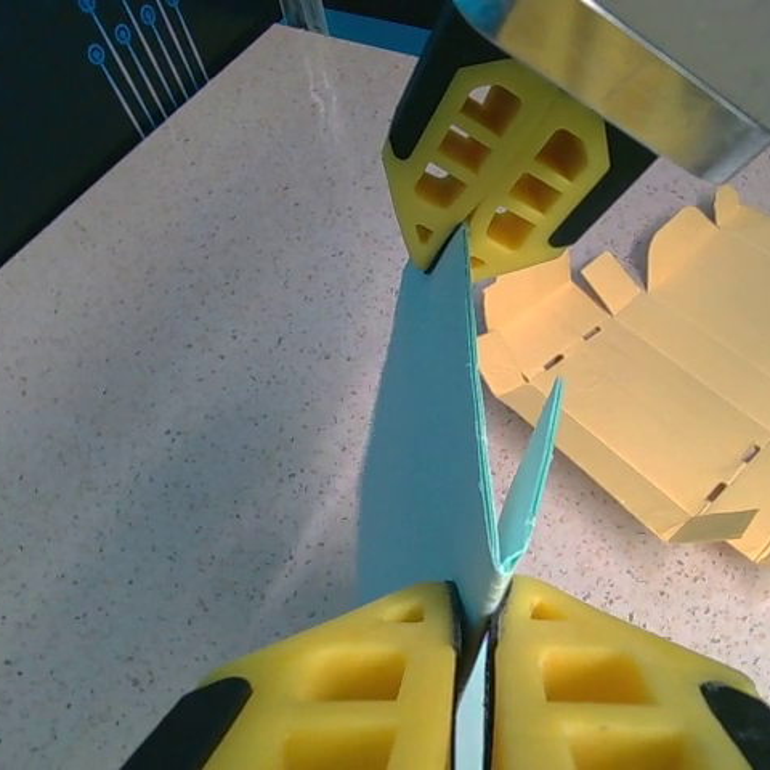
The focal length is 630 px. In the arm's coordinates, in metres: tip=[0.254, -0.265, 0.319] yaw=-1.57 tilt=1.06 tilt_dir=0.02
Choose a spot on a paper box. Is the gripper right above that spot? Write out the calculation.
Paper box: at (687, 372)
Where the gripper would land: (473, 613)
Offset right in the image ≈ 0.149 m
Offset up in the image ≈ 0.245 m
Image right, in the arm's axes = (cos(yaw), sin(yaw)) = (cos(-1.57), sin(-1.57)) = (0.001, -1.000)
Image up, in the arm's axes = (-sin(yaw), cos(yaw)) = (1.000, 0.001)
Move = offset right × image right + offset up × image up = 0.149 × (0.001, -1.000) + 0.245 × (1.000, 0.001) = (0.245, -0.149) m
Goal = tip + move = (0.254, -0.265) + (0.245, -0.149) = (0.499, -0.414) m
Length of the move = √(0.245² + (-0.149)²) = 0.287 m
Lined up (within 0.02 m)? 0.287 ≥ 0.02, so no
